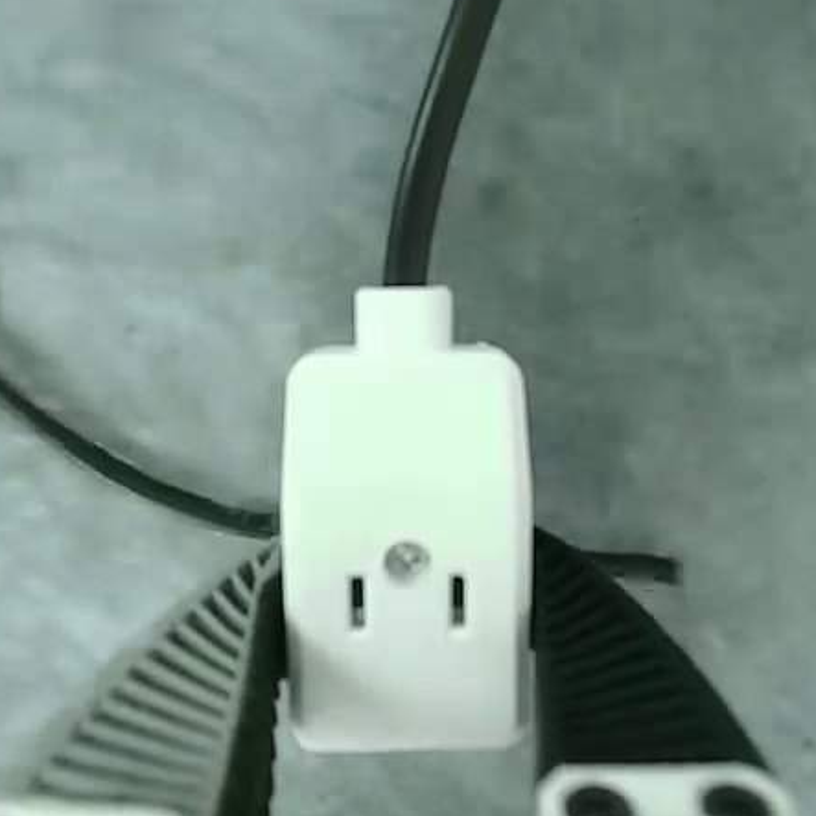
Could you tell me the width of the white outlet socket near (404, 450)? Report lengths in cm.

3.1

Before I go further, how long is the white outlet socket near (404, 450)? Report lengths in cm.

5.7

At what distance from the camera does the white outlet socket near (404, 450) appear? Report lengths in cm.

10.3

